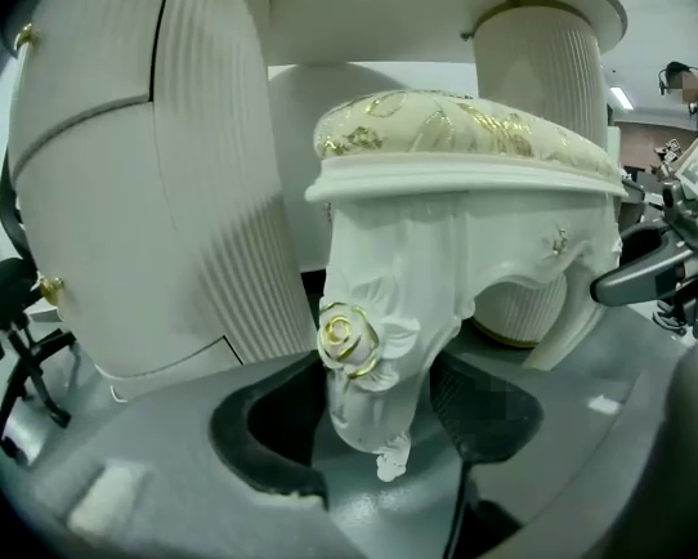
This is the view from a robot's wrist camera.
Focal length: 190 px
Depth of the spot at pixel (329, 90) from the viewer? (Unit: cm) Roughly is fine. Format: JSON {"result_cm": 41}
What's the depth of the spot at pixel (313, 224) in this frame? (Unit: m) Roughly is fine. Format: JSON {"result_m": 0.62}
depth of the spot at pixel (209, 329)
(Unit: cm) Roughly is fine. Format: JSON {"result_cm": 18}
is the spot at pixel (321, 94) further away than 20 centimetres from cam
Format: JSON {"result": true}
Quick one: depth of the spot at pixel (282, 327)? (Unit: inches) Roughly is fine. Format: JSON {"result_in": 12}
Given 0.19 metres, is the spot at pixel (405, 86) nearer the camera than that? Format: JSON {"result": false}
